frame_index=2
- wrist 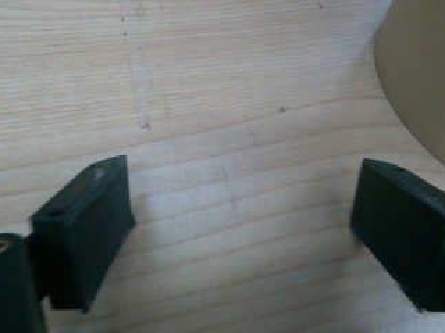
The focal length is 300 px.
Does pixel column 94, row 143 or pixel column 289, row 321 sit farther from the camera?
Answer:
pixel column 94, row 143
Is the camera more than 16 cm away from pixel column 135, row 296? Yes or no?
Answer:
No
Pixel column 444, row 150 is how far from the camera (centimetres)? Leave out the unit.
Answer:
11.2
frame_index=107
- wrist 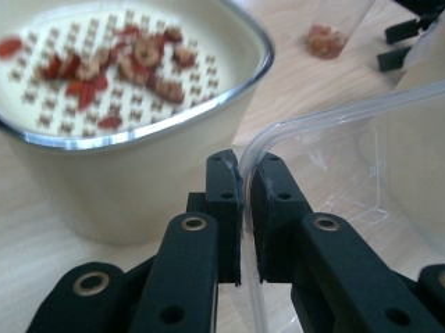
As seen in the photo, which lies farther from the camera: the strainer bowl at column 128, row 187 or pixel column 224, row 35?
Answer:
pixel column 224, row 35
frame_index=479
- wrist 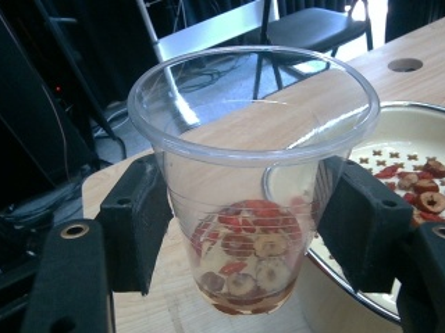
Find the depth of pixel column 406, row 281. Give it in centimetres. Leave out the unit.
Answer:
7.2
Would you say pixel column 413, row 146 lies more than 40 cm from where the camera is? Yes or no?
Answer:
No
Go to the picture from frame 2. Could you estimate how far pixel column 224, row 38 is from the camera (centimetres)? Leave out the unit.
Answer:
14.4
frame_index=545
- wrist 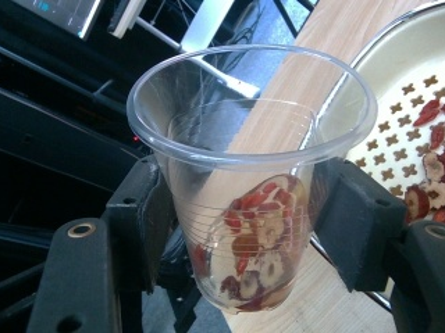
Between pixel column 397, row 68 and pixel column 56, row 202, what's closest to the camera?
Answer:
pixel column 397, row 68
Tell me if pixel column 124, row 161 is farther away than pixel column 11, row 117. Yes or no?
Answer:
Yes
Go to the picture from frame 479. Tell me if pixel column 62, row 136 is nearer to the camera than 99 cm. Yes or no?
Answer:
No
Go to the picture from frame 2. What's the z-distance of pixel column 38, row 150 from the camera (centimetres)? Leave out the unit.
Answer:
11.4
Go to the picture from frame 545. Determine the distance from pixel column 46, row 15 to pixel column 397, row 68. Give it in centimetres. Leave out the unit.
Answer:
168.6
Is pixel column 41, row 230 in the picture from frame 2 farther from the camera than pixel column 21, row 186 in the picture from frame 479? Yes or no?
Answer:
No
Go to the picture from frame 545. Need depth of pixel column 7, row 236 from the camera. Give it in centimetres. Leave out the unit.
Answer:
101.0
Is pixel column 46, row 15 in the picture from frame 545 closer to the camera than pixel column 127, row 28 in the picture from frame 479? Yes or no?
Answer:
Yes
